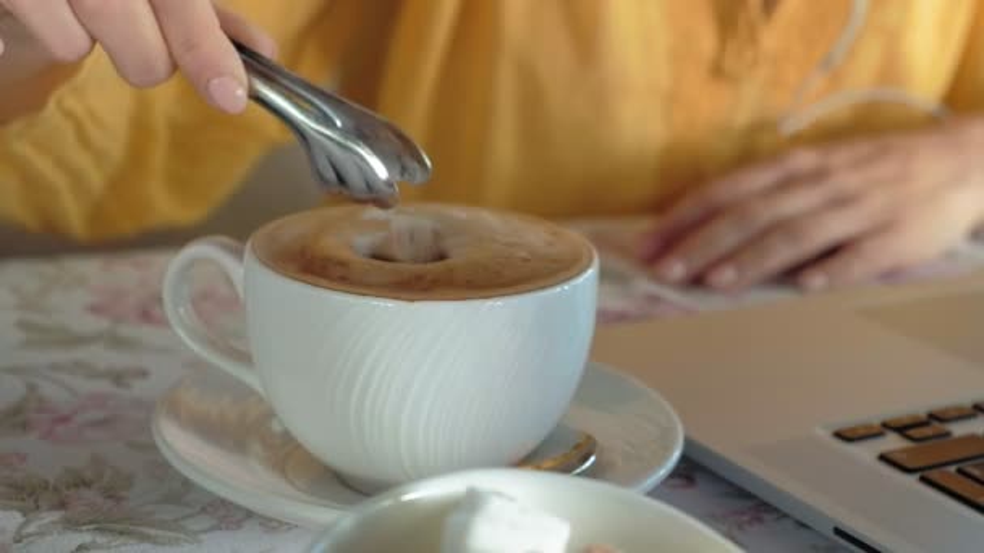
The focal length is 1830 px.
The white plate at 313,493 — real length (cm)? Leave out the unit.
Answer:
16.1
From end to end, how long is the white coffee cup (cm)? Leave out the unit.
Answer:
11.5
